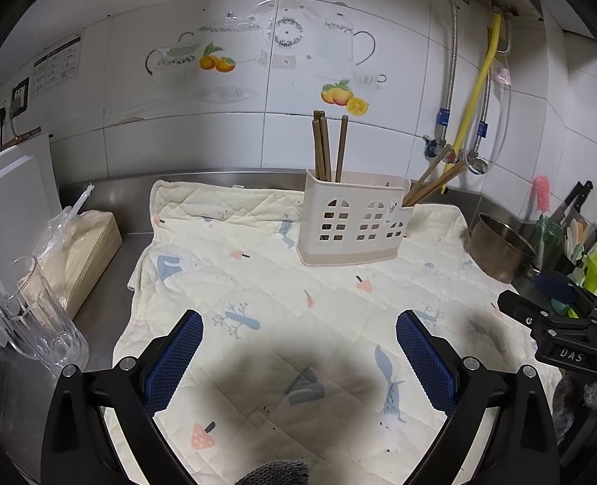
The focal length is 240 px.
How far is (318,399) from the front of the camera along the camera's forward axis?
203 millimetres

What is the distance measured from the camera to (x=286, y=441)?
0.163 meters

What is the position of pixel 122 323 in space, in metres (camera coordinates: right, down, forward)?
(-0.238, 0.109, 0.247)

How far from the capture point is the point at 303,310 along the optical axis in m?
0.308

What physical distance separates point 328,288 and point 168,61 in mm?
481

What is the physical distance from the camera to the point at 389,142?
0.463 m

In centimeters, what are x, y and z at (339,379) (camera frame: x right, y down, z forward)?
(4.3, 14.6, 22.5)

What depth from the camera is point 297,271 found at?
375 mm

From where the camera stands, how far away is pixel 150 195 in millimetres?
372

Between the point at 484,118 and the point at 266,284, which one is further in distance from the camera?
the point at 484,118

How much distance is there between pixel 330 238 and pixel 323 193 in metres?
0.078

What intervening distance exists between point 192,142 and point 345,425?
48.2cm

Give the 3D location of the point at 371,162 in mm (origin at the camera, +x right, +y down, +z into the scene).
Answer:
(157, -172, 484)

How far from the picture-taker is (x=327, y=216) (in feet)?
1.139

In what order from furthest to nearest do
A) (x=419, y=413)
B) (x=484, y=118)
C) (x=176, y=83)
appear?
1. (x=484, y=118)
2. (x=176, y=83)
3. (x=419, y=413)

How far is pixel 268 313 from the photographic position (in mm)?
297

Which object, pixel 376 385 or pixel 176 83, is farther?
pixel 176 83

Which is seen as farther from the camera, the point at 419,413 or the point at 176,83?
the point at 176,83

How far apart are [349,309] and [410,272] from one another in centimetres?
16.1

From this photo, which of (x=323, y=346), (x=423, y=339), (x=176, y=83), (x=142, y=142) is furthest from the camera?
(x=142, y=142)

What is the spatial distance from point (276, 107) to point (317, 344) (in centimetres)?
39.0

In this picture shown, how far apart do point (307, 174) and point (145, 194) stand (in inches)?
12.17

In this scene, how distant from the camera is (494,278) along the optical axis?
0.400m
